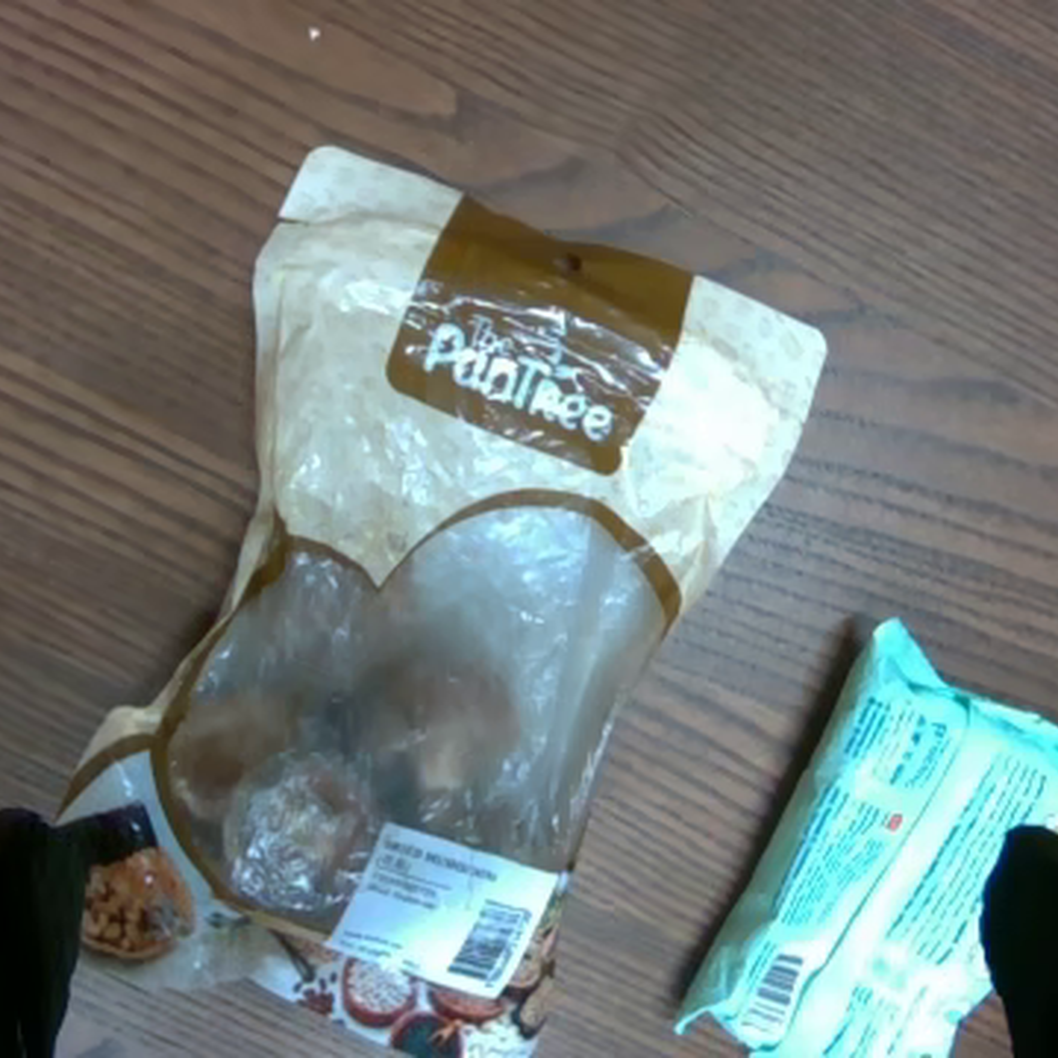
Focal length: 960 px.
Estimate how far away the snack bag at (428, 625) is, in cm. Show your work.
True span ≈ 20.8 cm
Endpoints: (293, 1000), (565, 246)
Span in pixels = √((565 − 293)² + (1000 − 246)²) = 802 px
Depth = focal length × true span ÷ span in pixels = 960 × 20.8 ÷ 802 = 24.9 cm
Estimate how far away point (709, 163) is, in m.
0.276
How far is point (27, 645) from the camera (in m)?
0.262
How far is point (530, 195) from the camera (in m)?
0.272
